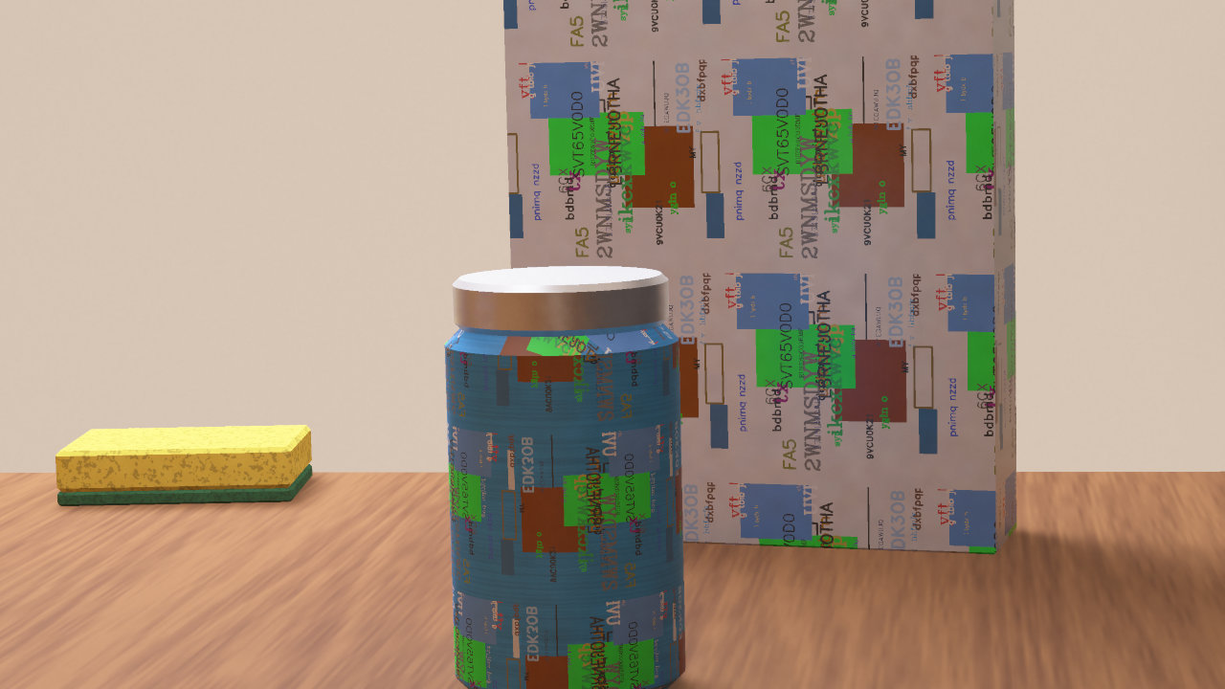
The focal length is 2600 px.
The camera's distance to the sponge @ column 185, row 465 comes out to 113.0 cm.
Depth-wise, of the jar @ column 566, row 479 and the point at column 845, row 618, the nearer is the jar @ column 566, row 479.
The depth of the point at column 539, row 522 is 75.7 cm.
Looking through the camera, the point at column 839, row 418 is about 99.5 cm away.
